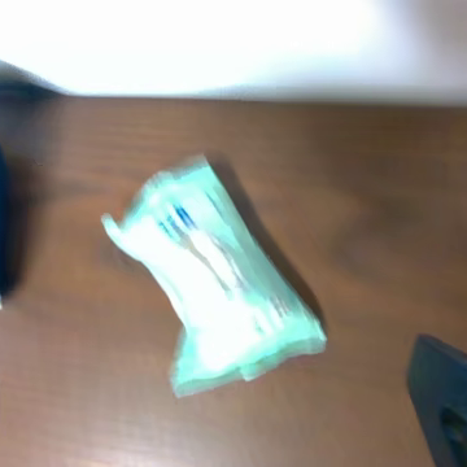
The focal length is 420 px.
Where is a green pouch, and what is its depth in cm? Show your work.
Position in the image: (252, 326)
Endpoints: (167, 171), (255, 376)
Span in the image = sqrt((255 - 167)^2 + (376 - 171)^2) = 223 px
Actual span: about 13.1 cm
Distance from the camera = focal length * actual span / span in the image = 420 * 13.1 / 223 = 24.7 cm
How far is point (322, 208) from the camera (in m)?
0.24
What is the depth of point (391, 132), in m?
0.24
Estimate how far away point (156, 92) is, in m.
0.27
